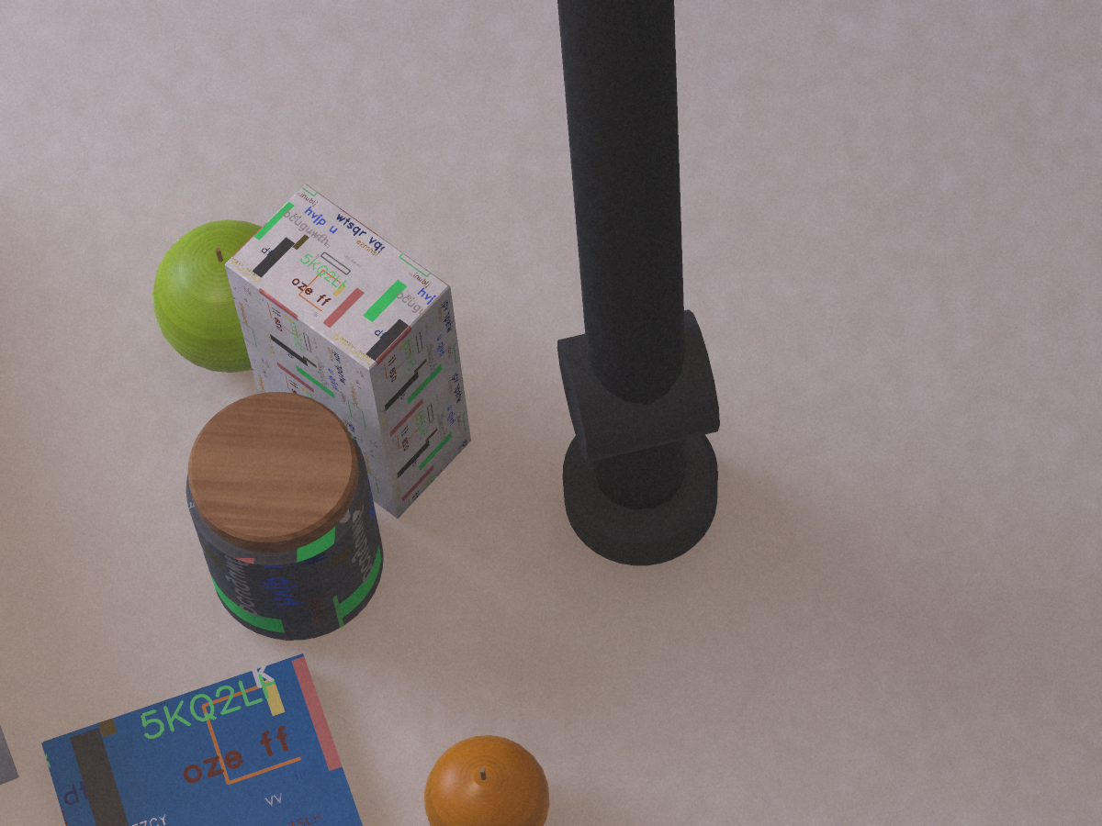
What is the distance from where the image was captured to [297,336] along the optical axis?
1.42 meters

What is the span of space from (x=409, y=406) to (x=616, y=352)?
0.14m

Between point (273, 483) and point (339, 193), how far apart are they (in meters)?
0.26

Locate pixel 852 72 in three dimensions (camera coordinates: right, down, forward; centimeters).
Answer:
(16.5, -18.7, 163.9)

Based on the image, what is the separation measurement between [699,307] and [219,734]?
0.34 m

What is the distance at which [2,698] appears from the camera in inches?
58.44

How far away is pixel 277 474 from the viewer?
1.41 meters

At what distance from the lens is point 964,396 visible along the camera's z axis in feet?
5.06

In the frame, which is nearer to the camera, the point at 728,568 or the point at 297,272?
the point at 297,272

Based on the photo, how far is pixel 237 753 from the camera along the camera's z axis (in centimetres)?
145.1

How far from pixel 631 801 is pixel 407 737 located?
115mm

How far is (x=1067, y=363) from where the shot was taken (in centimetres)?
155.0

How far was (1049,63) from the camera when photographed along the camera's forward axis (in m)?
1.64

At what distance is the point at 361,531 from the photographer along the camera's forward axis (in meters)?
1.43

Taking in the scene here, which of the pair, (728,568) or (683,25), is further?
(683,25)

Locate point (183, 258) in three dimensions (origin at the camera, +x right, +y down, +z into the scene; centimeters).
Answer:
(-18.7, -7.9, 151.9)

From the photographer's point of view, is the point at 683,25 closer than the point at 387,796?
No
